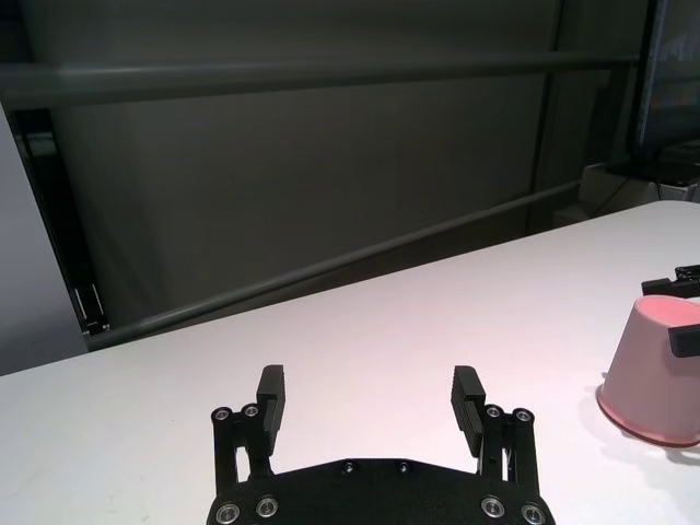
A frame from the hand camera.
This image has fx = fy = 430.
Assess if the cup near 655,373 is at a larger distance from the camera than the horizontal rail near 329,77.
no

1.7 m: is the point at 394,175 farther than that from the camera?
no

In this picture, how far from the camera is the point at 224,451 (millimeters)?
That's 128 mm.

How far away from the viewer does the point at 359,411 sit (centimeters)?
Roughly 33 cm.

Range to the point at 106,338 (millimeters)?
About 626 mm from the camera.

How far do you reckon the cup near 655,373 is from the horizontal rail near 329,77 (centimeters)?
roughly 59 cm

